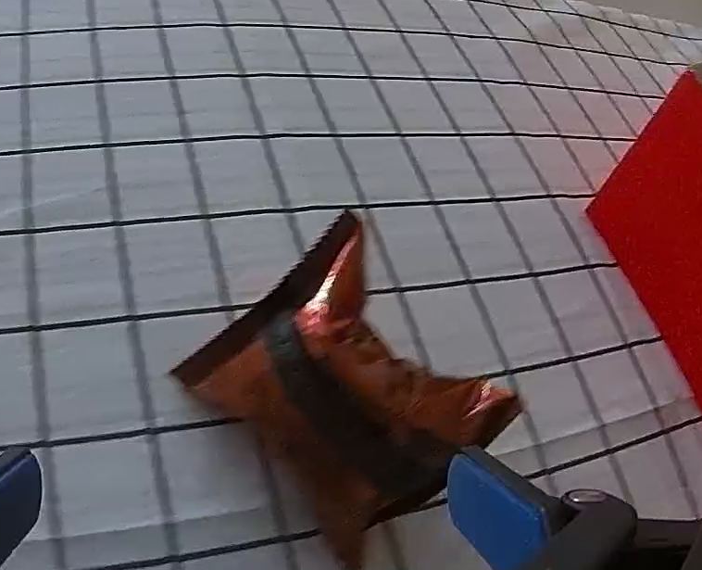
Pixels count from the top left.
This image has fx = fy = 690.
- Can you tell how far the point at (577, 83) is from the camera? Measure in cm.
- Around 46.3 cm.
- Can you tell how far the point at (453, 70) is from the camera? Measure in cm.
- Around 42.2 cm.
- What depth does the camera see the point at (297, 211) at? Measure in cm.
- Around 31.7 cm.
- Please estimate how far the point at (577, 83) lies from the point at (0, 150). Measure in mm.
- Around 377 mm.
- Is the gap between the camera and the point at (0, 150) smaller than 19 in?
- Yes.
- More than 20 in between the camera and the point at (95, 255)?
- No.
